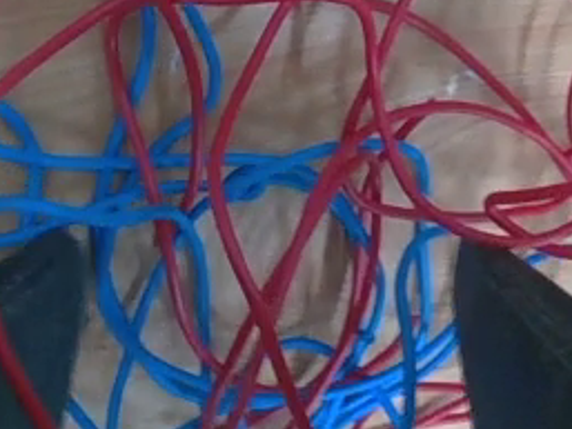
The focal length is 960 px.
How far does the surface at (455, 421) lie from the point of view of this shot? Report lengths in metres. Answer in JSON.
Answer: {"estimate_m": 0.201}
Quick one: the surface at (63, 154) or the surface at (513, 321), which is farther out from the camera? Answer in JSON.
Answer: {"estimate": "surface at (63, 154)"}
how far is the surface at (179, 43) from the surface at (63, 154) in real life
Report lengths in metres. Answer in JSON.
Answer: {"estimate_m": 0.024}
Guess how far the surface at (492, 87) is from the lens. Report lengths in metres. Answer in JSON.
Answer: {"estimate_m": 0.167}
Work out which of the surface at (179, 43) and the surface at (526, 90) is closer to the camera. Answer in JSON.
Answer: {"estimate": "surface at (179, 43)"}
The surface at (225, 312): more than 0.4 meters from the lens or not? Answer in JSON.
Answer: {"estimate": false}
